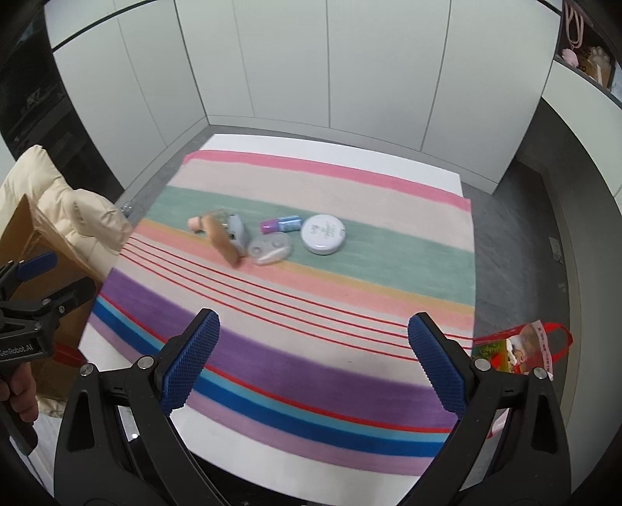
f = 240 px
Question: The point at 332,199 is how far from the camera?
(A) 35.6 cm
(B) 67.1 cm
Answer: (A) 35.6 cm

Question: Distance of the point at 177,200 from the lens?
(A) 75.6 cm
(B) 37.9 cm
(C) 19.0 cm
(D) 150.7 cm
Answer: (B) 37.9 cm

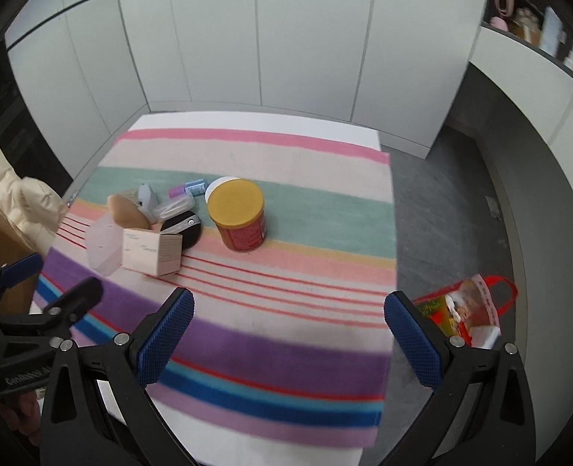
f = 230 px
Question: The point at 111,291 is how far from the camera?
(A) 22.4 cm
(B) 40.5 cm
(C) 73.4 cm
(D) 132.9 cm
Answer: (A) 22.4 cm

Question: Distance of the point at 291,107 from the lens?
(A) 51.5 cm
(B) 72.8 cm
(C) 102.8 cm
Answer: (C) 102.8 cm

